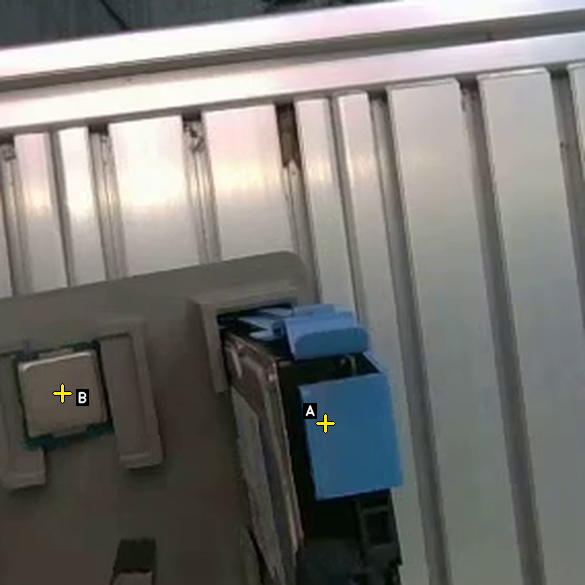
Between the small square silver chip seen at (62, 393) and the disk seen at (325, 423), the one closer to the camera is the disk.
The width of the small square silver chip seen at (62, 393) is 32 millimetres.
